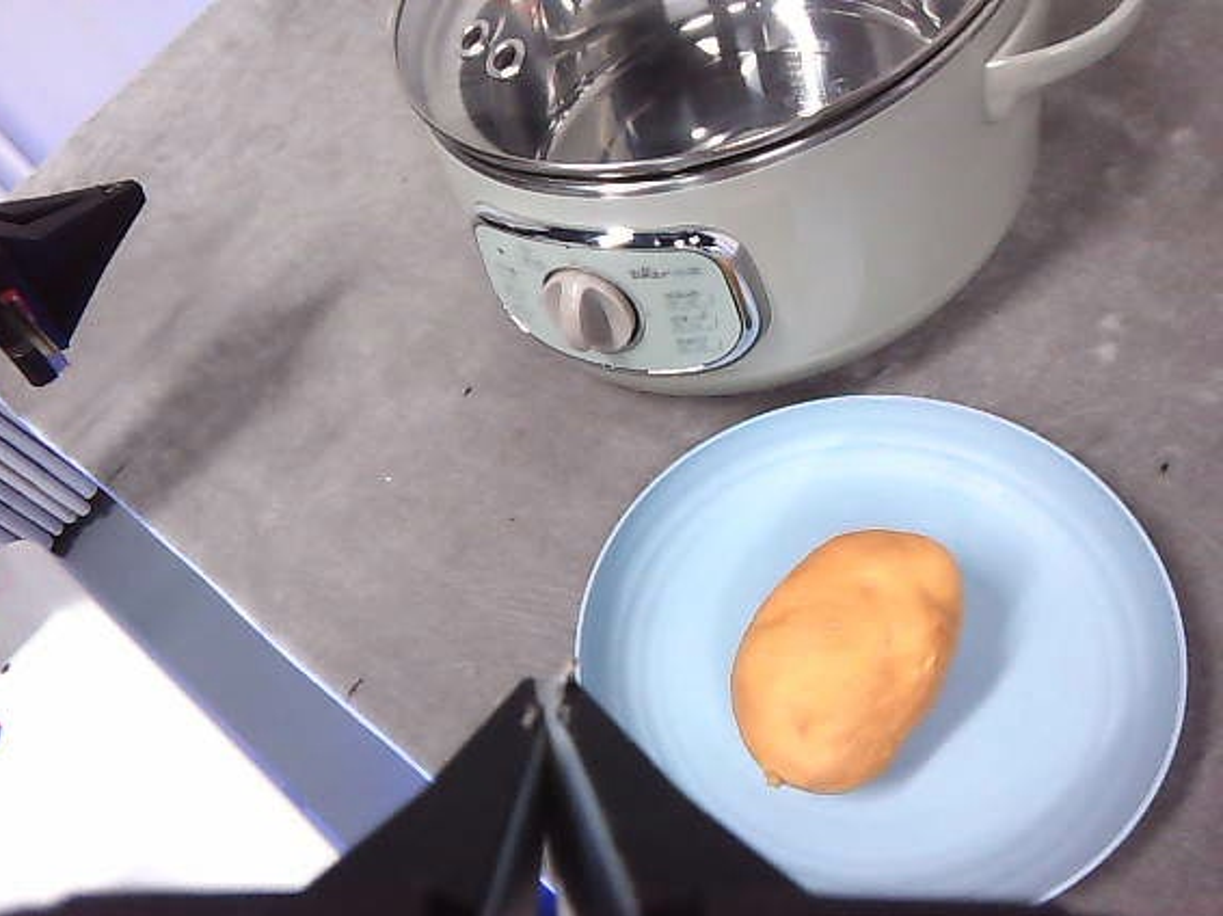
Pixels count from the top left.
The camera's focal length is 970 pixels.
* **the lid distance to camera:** 44.5 centimeters
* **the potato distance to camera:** 30.1 centimeters
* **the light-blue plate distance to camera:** 32.0 centimeters
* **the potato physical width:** 5.9 centimeters
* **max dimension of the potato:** 9.3 centimeters
